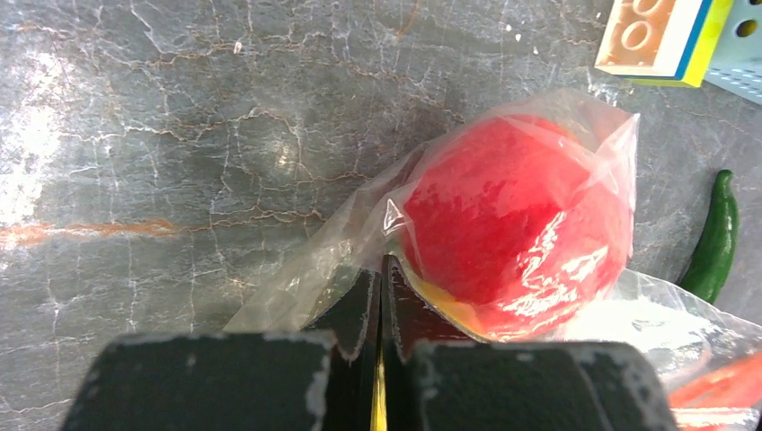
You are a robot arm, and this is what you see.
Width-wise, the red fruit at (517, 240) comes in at 60mm.
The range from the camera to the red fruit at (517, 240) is 109mm.
